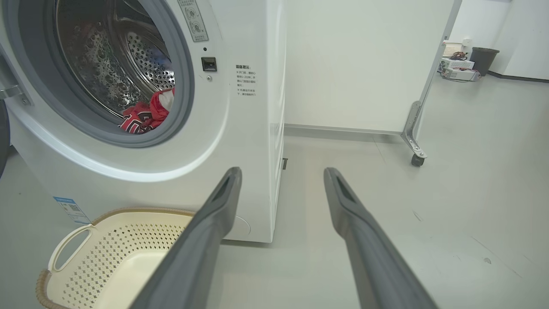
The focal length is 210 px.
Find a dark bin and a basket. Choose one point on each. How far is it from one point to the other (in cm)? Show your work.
Dark bin: pixel (483, 55), depth ≈ 205.1 cm
Basket: pixel (100, 279), depth ≈ 43.6 cm
Offset across the image ≈ 282.6 cm
Depth offset = 205.1 - 43.6 = 161.5 cm
Straight-line distance = sqrt(offset across the image^2 + depth offset^2) = sqrt(282.6^2 + 161.5^2) = 325.5 cm
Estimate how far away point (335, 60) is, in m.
0.801
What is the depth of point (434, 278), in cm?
48.5
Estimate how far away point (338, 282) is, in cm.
47.6
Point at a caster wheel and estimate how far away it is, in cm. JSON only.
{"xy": [418, 160], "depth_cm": 83.9}
